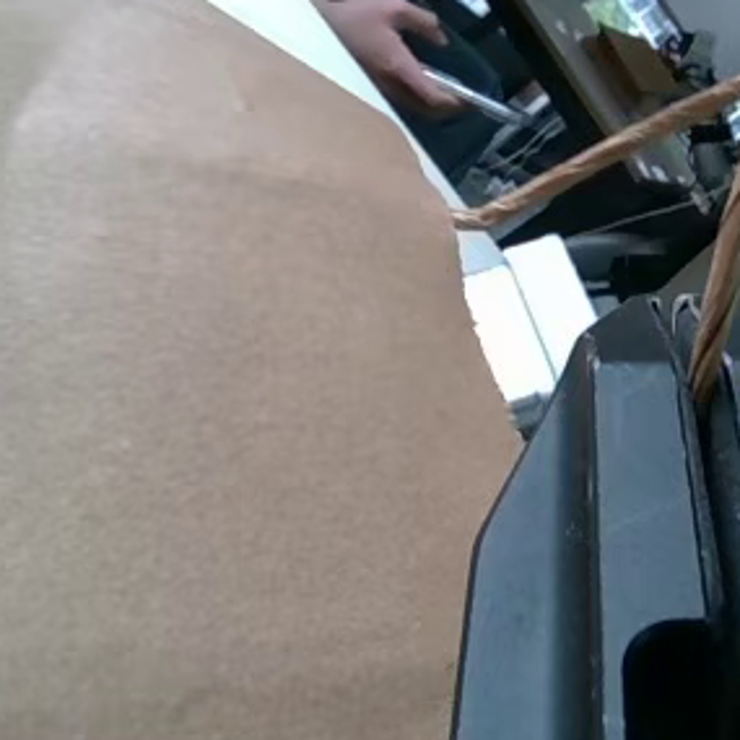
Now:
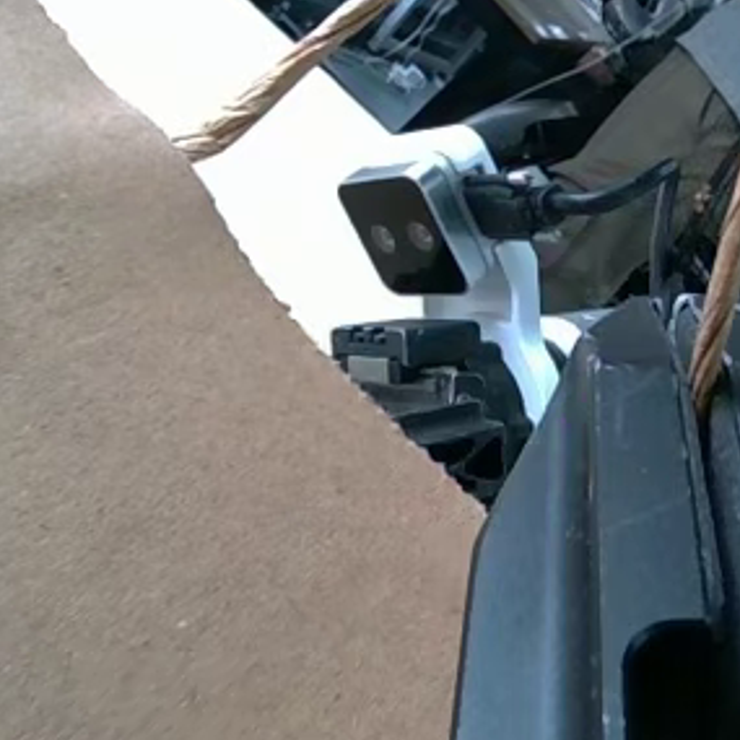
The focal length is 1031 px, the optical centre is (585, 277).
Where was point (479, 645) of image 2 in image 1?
on the gripper
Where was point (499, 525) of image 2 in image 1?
on the gripper
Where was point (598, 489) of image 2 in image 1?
on the gripper
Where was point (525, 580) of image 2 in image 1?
on the gripper
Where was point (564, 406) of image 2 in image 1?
on the gripper
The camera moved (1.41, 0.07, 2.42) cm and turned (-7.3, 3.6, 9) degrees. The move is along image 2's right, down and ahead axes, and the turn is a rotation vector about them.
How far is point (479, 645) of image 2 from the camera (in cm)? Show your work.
In image 1: it moves with the camera, so can't triangulate
Depth by eye ≈ 5.9 cm
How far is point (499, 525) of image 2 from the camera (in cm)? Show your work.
In image 1: it moves with the camera, so can't triangulate
Depth by eye ≈ 6.6 cm
